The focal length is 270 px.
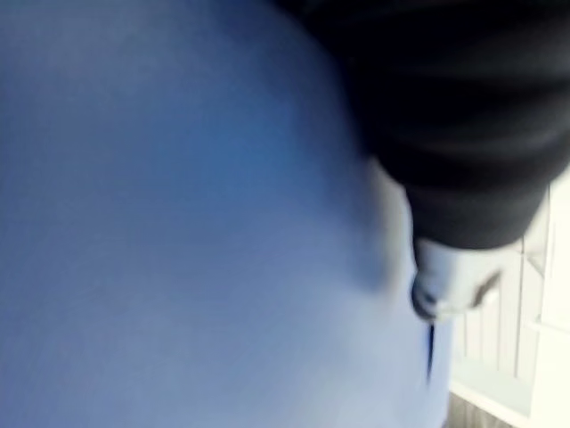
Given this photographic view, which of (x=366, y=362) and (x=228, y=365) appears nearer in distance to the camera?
(x=228, y=365)

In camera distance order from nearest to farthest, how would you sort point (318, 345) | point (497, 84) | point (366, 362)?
point (497, 84) → point (318, 345) → point (366, 362)

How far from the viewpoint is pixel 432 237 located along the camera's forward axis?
64 mm

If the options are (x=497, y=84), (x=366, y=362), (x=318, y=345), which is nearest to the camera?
(x=497, y=84)

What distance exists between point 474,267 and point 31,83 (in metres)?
0.088

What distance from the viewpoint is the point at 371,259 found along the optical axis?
7.9cm

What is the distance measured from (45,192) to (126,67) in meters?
0.022

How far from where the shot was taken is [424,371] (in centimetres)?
17.1

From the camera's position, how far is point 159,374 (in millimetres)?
52

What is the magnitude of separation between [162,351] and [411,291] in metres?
0.069

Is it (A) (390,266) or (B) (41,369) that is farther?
(A) (390,266)

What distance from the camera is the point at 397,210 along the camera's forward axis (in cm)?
9.2

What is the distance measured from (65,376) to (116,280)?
0.016 meters

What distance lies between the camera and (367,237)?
0.076 metres

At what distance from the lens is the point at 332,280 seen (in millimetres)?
65

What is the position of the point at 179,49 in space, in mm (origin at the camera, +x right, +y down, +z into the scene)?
(-16, -25, 39)

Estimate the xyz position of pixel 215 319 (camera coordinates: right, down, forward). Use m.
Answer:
(-0.012, 0.016, 0.043)

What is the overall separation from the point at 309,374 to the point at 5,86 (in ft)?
0.304

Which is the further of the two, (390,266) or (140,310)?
(390,266)

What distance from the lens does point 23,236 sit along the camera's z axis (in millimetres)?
38

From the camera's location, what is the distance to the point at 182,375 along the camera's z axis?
0.181 feet

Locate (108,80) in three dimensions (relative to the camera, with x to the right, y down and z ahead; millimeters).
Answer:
(-27, -20, 40)

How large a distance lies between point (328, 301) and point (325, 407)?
0.054 meters
